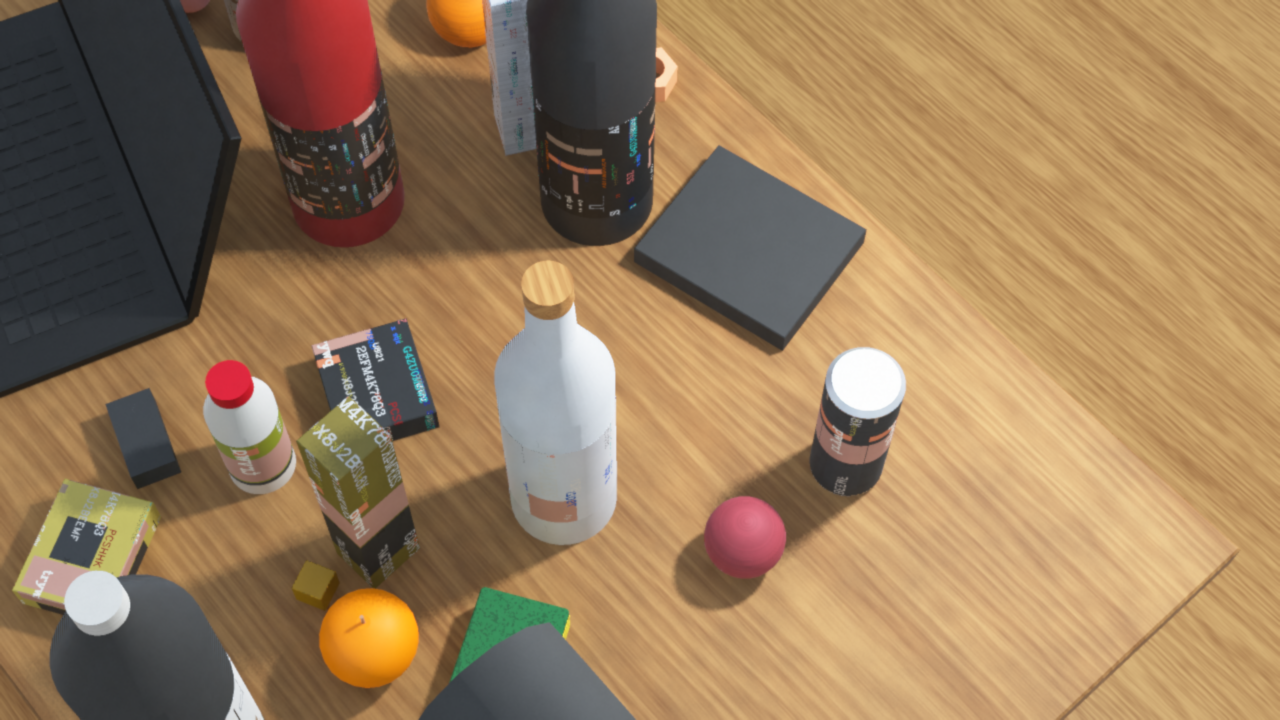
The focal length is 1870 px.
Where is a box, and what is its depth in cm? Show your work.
Pixel: (750, 247)
Opposite edges: (674, 200), (826, 291)
Size in the image = √((826 - 674)² + (291 - 200)²) = 177 px
Real size ≈ 13.8 cm
Depth = focal length · real size / size in the image = 1870 · 13.8 / 177 = 145.8 cm
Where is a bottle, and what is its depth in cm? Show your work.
Pixel: (142, 654)
Opposite edges: (51, 645), (221, 645)
Size in the image = 221 - 51 = 170 px
Real size ≈ 9.2 cm
Depth = focal length · real size / size in the image = 1870 · 9.2 / 170 = 101.2 cm
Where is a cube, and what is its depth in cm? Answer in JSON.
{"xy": [315, 585], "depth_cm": 128.5}
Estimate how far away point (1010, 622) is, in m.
1.30
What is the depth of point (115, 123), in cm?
146.0
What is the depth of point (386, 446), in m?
1.17
